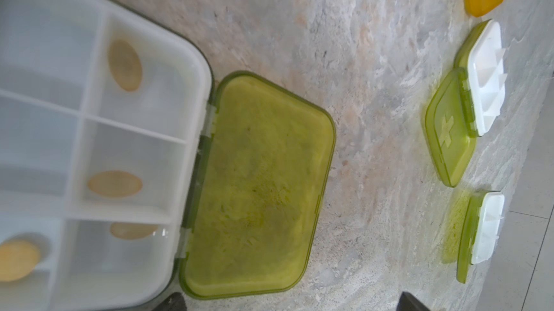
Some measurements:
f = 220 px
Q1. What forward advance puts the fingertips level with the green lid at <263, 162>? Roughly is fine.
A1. The green lid at <263, 162> is 5 cm ahead.

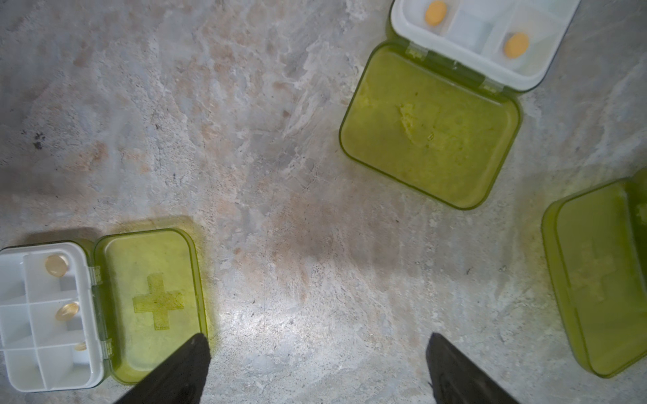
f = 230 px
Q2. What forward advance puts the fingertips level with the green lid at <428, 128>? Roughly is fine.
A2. The green lid at <428, 128> is 10 cm ahead.

